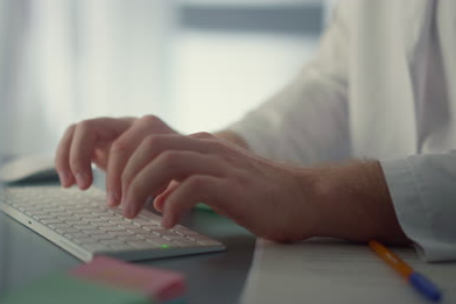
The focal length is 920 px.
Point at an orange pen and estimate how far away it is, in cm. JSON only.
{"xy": [407, 271], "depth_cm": 73.7}
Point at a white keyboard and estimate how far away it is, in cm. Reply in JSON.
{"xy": [98, 224], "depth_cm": 85.6}
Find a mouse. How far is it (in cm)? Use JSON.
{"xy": [28, 169], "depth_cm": 121.7}
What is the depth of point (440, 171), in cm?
85.1
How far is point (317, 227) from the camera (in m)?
0.846
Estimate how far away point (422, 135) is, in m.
1.187
